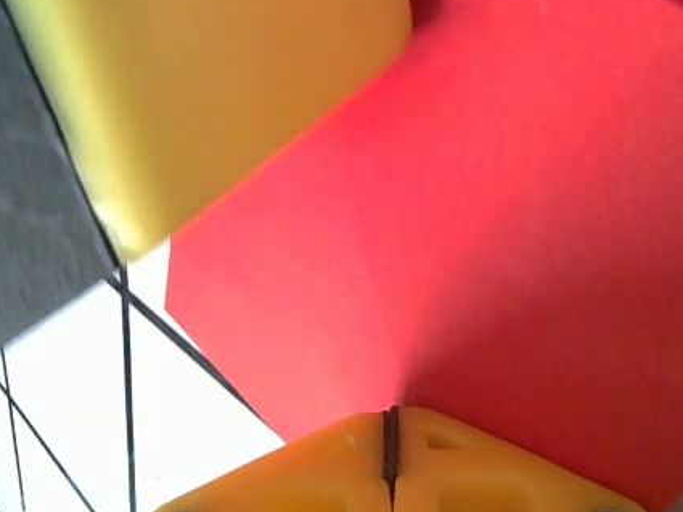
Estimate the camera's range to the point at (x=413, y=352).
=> ~0.091 m
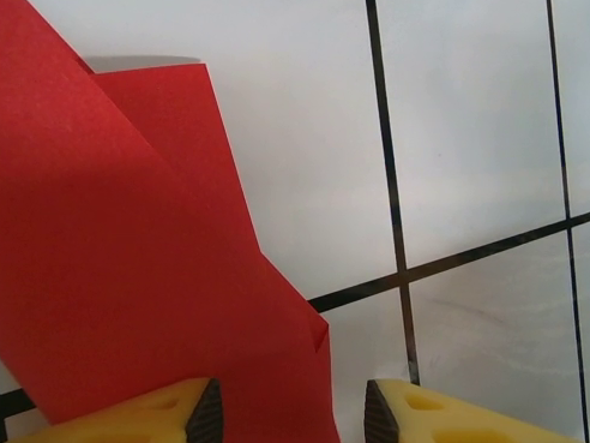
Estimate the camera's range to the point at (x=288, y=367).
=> ~0.102 m
